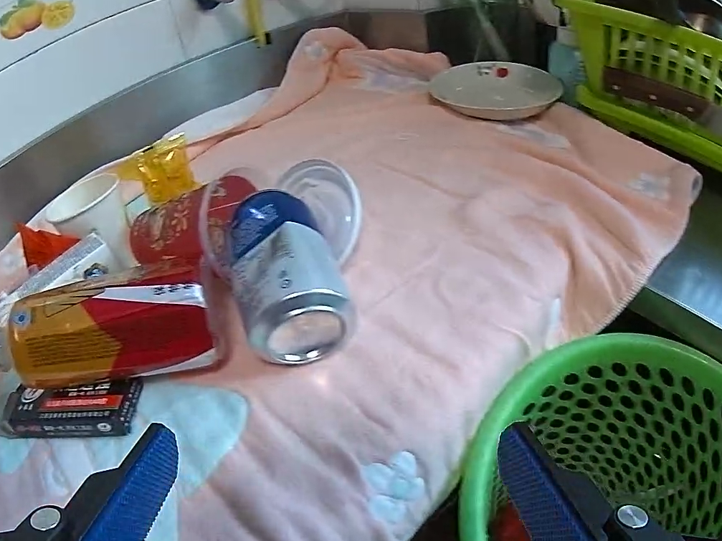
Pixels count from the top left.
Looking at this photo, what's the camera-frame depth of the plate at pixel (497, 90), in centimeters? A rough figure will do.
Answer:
54
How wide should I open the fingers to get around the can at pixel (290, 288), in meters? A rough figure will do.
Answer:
0.06
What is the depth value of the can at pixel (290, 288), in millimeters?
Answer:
237
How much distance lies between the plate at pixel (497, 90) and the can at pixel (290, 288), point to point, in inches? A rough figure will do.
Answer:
19
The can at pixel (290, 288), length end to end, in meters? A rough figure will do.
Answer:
0.12
